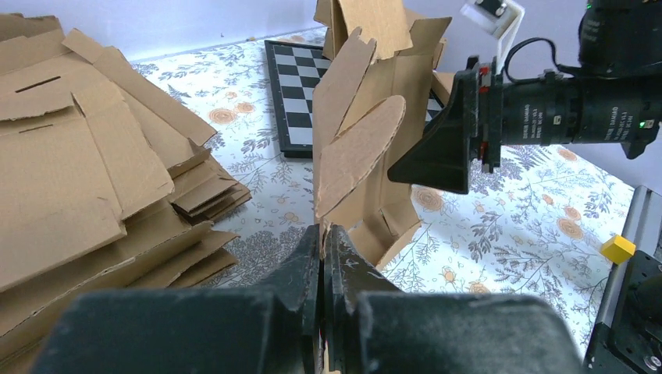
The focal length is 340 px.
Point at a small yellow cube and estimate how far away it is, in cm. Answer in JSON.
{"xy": [619, 248], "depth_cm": 44.7}
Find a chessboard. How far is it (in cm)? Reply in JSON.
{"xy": [297, 64], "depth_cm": 59.4}
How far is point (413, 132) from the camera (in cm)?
31.2
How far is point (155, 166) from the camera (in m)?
0.314
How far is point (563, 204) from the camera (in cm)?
52.1
